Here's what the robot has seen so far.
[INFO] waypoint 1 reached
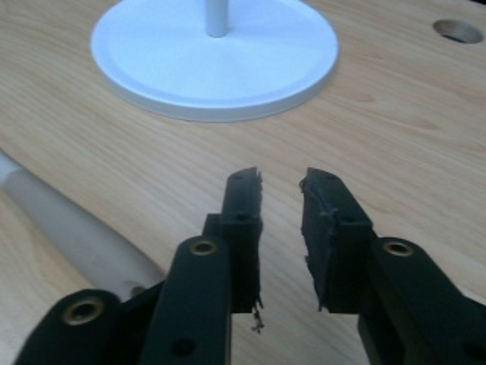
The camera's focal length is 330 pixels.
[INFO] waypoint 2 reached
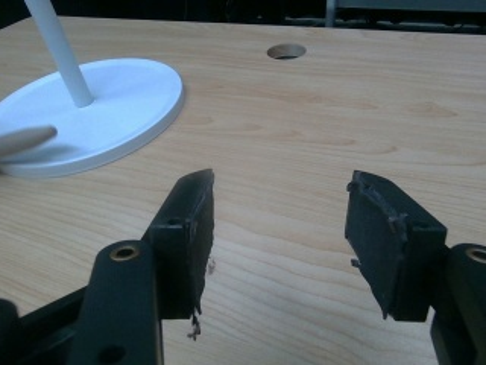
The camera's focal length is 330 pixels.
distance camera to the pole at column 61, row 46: 307 mm.
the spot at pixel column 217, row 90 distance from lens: 365 mm.
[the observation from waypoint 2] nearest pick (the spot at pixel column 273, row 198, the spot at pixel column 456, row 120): The spot at pixel column 273, row 198.
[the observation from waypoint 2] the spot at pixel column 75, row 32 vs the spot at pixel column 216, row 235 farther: The spot at pixel column 75, row 32.
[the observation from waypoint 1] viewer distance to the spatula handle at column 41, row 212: 177 mm.
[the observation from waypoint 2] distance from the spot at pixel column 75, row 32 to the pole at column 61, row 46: 305 mm.
